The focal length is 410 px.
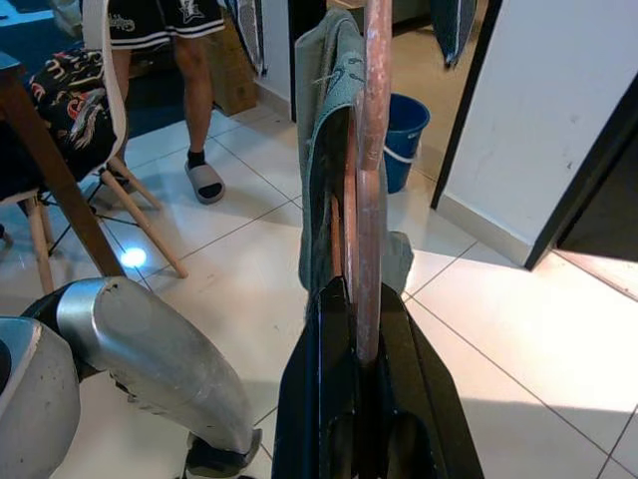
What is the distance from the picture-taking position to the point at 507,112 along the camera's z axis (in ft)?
3.308

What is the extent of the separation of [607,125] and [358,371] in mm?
1041

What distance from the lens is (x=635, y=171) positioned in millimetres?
951

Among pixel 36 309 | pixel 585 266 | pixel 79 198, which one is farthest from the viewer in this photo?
pixel 585 266

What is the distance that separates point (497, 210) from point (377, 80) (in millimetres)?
1201

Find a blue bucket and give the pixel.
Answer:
(408,124)

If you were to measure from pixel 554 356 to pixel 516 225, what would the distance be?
1.167ft

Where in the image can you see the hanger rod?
(376, 150)

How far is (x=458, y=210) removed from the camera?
1.256 m

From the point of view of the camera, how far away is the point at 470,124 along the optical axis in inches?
43.21

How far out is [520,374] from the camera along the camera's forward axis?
95.1 centimetres

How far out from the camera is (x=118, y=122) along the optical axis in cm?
90.6

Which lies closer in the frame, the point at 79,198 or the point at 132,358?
the point at 132,358

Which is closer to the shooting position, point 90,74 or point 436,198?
point 90,74

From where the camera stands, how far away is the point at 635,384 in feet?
3.022

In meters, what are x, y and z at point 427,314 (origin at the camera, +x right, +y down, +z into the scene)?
(0.289, 0.215, 1.075)

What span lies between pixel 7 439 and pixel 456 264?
1.112m

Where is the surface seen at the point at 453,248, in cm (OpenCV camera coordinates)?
(40.8, 4.4, 122.5)

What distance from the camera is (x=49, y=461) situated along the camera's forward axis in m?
0.275
